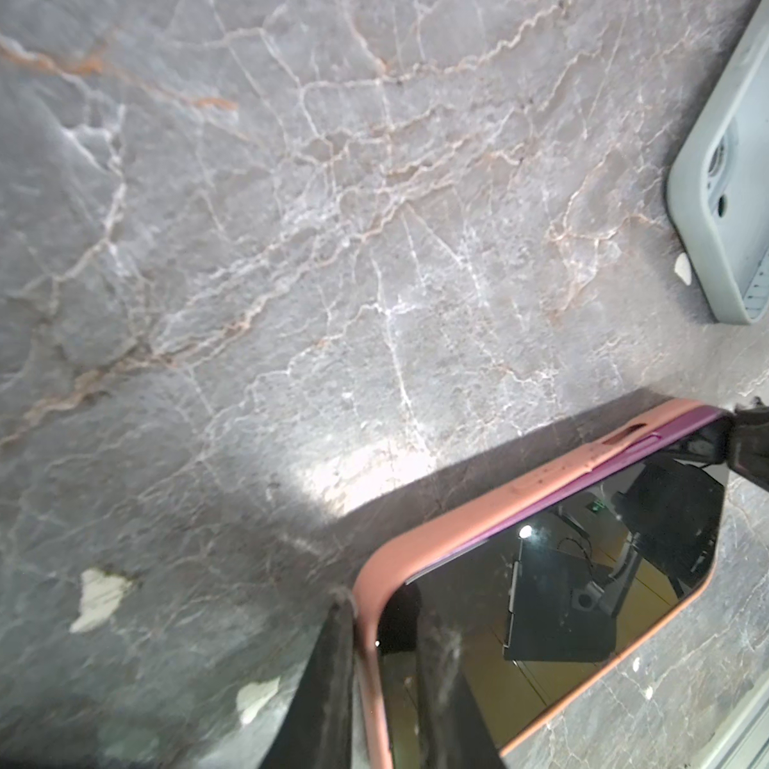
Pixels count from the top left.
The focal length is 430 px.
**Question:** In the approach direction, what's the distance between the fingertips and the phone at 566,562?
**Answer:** Roughly 2 cm ahead of the tips.

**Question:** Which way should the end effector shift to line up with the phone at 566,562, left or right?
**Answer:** Should be right.

